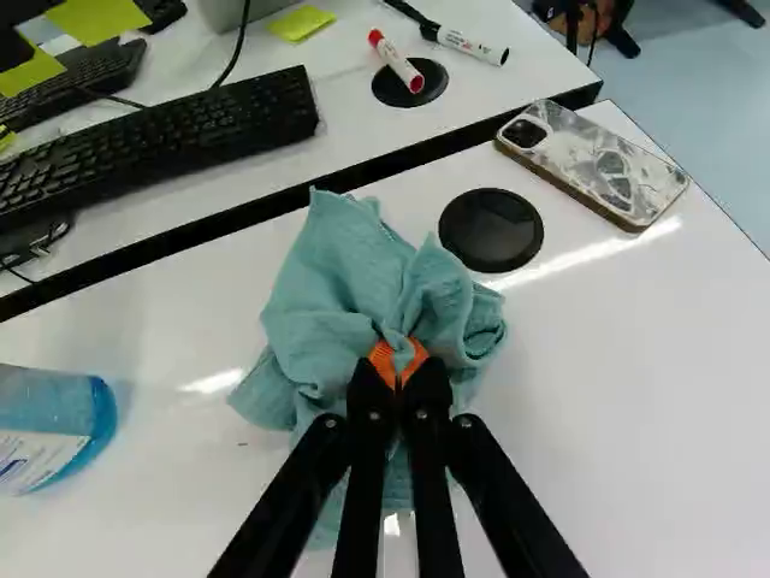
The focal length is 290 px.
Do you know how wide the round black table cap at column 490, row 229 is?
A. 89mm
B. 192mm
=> A
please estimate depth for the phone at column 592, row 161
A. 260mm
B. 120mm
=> A
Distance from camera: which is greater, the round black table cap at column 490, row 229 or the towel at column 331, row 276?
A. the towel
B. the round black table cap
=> B
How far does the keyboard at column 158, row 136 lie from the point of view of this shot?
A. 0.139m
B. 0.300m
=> B
